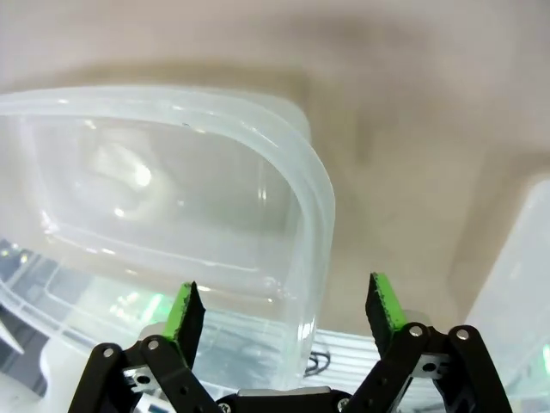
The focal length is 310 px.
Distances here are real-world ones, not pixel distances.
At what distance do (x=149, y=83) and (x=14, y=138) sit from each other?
199mm

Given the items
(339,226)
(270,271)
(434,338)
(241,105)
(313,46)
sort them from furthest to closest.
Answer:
1. (270,271)
2. (339,226)
3. (241,105)
4. (313,46)
5. (434,338)

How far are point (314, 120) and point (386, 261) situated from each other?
0.11 m

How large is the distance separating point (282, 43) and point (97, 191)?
0.20m

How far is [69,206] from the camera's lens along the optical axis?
0.26 metres

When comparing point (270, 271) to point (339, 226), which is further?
point (270, 271)

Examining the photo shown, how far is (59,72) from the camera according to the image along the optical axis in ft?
0.62

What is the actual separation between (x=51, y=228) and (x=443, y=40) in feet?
1.29

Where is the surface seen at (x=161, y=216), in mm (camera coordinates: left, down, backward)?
(90, 3, -236)

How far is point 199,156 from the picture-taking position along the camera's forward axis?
0.20 m

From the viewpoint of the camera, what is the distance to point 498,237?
17.7cm

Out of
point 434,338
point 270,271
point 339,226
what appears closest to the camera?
point 434,338

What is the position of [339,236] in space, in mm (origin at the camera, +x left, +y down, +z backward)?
(-43, 16, -207)

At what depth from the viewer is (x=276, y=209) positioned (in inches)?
8.18

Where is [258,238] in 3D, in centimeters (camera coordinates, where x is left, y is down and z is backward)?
(1.2, 1.9, -22.5)

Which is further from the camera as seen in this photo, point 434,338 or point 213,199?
point 213,199

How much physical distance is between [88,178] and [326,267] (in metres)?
0.21

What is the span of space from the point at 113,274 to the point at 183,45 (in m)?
0.25

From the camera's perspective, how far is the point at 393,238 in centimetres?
19.8

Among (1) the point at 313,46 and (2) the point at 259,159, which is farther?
(2) the point at 259,159

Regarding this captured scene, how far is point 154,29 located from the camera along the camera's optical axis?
0.522ft

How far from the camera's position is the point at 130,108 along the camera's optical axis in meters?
0.19

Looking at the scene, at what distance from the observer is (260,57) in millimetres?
157
